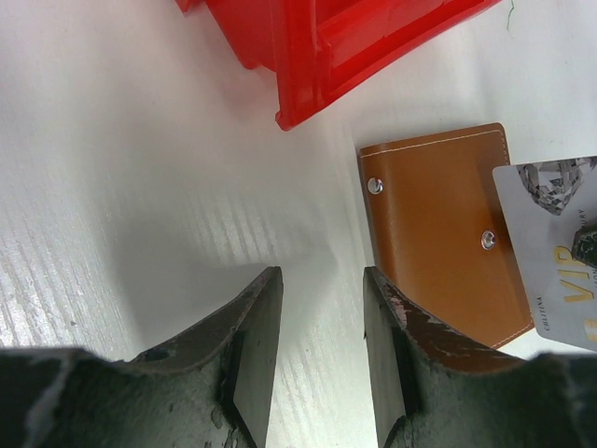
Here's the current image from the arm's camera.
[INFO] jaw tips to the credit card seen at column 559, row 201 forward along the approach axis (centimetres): 2.1
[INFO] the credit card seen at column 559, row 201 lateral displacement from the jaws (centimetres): 8.9 right
